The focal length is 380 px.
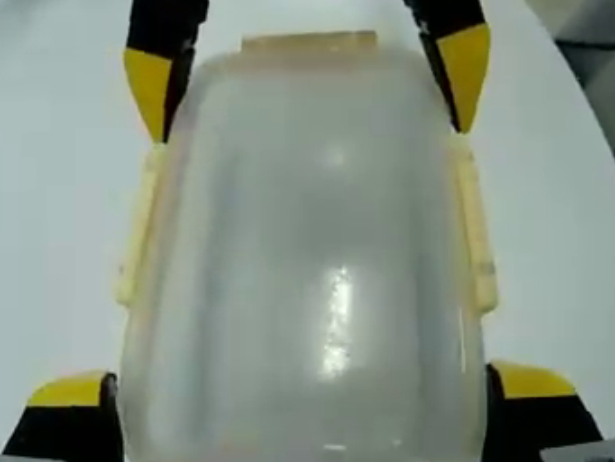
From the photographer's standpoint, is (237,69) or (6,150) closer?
(237,69)

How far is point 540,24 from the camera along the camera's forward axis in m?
0.25

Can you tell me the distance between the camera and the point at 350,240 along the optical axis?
0.19 m

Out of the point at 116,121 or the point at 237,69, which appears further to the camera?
the point at 116,121

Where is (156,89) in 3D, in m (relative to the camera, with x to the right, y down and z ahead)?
(-0.060, -0.055, 0.135)

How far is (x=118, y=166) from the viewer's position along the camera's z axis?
0.742 feet

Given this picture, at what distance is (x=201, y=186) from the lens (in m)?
0.20

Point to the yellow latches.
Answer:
(141, 233)

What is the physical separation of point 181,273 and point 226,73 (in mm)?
126

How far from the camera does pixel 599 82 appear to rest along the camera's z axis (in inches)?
9.18

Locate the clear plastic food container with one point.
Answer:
[307,287]

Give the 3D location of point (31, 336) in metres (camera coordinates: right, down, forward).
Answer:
(-0.166, 0.069, 0.182)

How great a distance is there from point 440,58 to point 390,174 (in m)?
0.08

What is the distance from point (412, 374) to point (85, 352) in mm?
167

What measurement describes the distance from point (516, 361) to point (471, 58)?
13.7 centimetres

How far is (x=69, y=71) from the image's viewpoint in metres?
0.28

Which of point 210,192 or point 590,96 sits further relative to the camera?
point 590,96

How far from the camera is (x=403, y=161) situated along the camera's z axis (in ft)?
0.66

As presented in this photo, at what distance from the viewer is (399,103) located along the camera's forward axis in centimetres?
21.3
